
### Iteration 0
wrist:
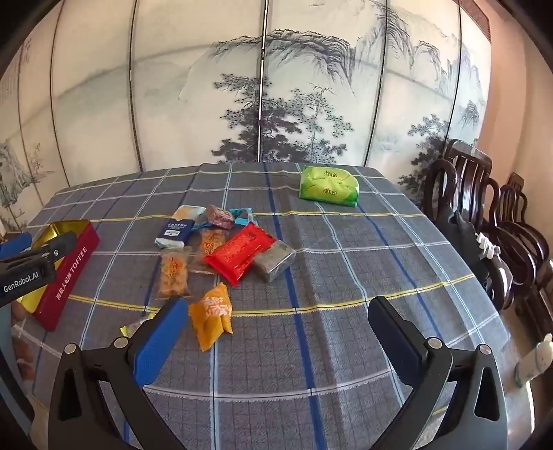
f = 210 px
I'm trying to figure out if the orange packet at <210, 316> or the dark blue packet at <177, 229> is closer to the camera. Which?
The orange packet
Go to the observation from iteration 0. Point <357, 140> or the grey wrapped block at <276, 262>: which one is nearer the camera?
The grey wrapped block at <276, 262>

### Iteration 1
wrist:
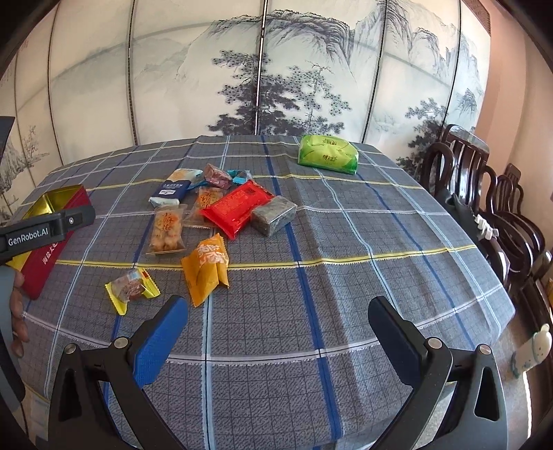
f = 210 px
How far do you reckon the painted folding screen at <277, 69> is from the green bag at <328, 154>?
0.446 metres
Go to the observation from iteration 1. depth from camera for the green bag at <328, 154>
0.438 metres

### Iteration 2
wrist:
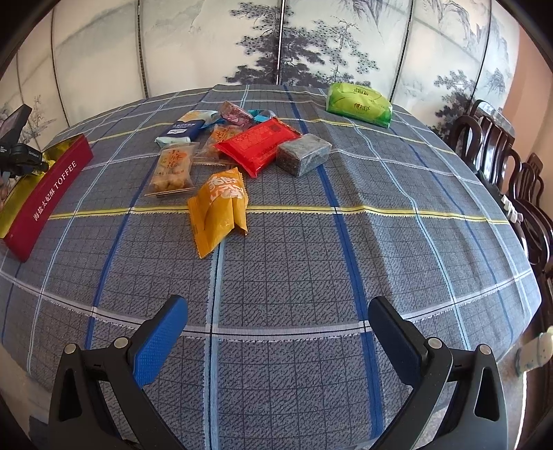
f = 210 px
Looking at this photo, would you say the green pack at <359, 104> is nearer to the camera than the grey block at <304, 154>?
No
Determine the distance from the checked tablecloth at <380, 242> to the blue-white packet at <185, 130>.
0.291 metres
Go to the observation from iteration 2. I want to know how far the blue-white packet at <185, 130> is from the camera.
0.263 metres
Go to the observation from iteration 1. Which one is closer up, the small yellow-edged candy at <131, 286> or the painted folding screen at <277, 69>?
The small yellow-edged candy

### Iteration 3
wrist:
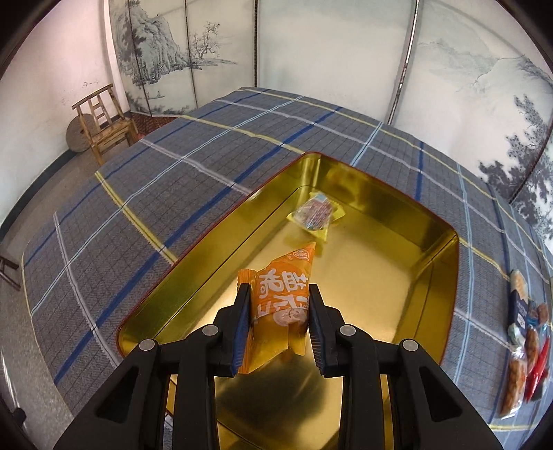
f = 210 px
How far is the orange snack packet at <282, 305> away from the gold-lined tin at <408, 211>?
0.158 metres
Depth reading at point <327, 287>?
0.173 metres
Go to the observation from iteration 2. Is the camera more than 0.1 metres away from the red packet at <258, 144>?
Yes
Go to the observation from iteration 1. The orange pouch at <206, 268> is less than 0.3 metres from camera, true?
Yes
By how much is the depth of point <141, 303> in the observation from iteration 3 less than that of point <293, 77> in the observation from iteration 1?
0.515 metres
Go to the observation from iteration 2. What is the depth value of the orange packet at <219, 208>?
0.150 metres
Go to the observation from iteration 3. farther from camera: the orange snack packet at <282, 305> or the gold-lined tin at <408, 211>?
The gold-lined tin
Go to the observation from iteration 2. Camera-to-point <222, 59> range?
0.521 metres
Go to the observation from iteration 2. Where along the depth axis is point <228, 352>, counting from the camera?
0.118 metres
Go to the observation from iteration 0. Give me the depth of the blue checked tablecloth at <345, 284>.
0.320 metres
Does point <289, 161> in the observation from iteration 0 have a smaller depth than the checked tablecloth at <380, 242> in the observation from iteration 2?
No
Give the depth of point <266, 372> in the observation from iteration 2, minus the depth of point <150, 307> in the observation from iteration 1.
-0.078 metres
